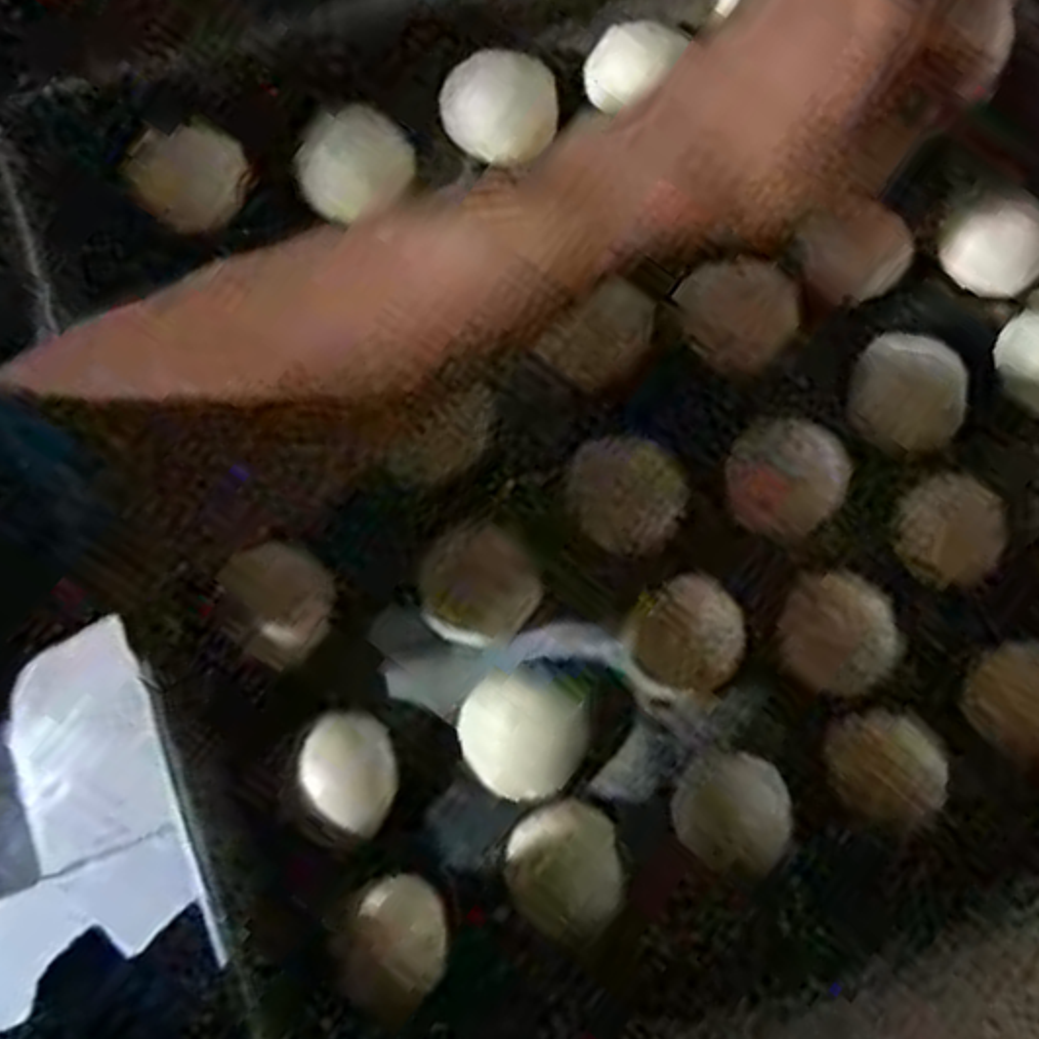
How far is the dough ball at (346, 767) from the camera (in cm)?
51.7
